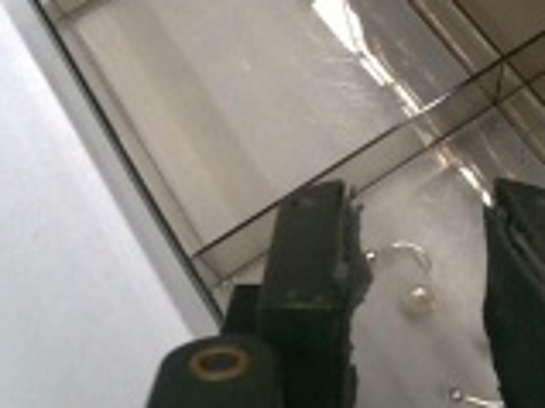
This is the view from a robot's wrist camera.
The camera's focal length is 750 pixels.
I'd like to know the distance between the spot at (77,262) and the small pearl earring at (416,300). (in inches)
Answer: 2.6
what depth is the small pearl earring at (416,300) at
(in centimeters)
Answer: 13.7
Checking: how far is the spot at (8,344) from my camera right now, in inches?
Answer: 5.8
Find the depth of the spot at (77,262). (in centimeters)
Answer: 15.2
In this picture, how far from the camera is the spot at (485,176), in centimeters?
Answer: 14.3
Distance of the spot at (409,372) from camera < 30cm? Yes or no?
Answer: yes
